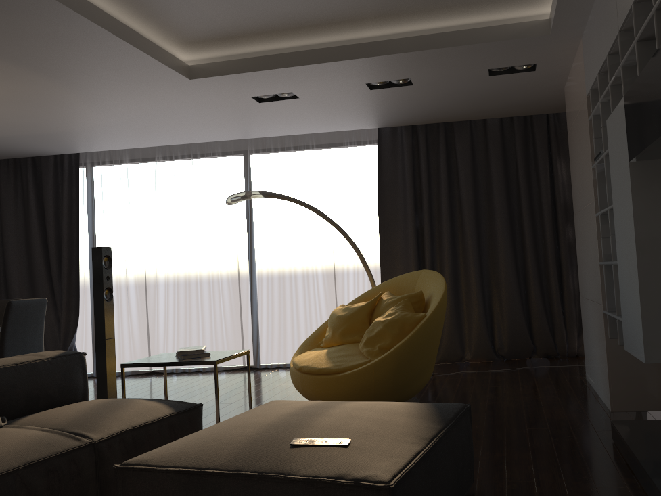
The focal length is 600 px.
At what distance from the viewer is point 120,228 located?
7185 mm

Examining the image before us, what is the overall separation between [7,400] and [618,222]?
3223mm

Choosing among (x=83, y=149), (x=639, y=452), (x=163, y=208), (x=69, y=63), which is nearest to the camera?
(x=639, y=452)

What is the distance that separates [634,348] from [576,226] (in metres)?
2.08

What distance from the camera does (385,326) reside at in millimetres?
4118

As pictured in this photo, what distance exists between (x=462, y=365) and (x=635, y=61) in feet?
13.0

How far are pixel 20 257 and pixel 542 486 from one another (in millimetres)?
6507

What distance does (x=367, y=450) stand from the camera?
2.00 metres

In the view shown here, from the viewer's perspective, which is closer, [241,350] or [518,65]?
[241,350]

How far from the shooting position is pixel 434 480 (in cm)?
204

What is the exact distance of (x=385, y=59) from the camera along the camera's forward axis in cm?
419

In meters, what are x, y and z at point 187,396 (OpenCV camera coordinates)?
(-1.26, 1.33, 5.50)

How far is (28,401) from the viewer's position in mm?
3172

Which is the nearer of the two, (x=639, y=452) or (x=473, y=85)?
(x=639, y=452)

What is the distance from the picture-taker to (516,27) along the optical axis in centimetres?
385

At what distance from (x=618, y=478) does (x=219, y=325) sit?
5035mm

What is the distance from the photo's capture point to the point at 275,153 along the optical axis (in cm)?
689

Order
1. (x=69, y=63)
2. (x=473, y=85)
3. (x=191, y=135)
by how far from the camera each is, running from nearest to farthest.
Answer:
(x=69, y=63)
(x=473, y=85)
(x=191, y=135)

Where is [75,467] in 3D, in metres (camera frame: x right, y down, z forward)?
(-0.99, 0.85, 2.45)

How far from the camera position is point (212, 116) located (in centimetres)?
553

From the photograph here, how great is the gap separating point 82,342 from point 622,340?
6.05 m

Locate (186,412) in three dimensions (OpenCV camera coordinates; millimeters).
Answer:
(-707, 813, 3047)

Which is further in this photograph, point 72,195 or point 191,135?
point 72,195
